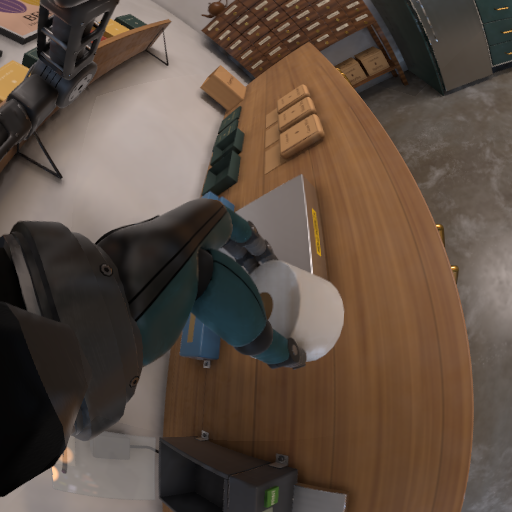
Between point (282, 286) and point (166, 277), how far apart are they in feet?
0.374

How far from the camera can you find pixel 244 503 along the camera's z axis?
173 mm

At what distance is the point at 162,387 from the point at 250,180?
61.5 cm

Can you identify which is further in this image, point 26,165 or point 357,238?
point 26,165

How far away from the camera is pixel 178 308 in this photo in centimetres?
7.0

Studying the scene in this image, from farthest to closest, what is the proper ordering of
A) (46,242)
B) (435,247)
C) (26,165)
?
(26,165) → (435,247) → (46,242)

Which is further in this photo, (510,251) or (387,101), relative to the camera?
(387,101)

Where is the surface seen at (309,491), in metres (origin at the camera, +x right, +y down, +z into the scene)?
(0.072, 0.316, 0.197)

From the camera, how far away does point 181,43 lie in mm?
1121

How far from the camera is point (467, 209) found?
34.55 inches

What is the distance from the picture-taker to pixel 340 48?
1.453 meters

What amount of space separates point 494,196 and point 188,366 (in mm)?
1560

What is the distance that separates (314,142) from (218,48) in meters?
1.981

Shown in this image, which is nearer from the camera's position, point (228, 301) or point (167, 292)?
point (167, 292)

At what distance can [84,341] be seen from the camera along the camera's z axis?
3.5cm

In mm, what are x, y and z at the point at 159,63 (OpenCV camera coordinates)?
(-518, -1032, 893)

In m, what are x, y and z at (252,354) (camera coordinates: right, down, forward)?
(-0.002, 0.049, 0.110)

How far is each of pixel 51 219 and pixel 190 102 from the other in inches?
35.83

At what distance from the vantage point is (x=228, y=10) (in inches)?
41.42

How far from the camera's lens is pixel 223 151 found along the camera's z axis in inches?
35.01

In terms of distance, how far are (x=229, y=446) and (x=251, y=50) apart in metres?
2.224

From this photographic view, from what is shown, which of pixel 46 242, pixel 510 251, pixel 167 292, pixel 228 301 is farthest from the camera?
pixel 510 251

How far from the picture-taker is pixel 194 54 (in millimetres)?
1195
